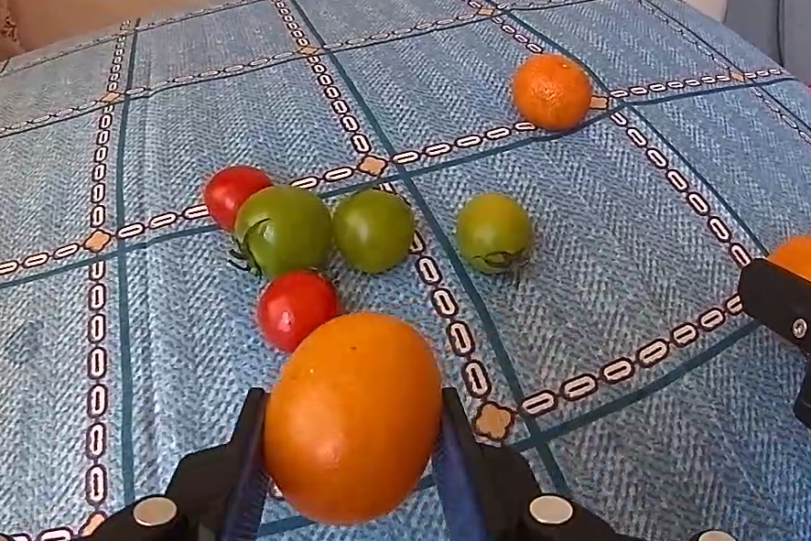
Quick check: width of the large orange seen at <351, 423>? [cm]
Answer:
3.3
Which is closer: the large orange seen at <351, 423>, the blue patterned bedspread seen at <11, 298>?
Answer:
large orange
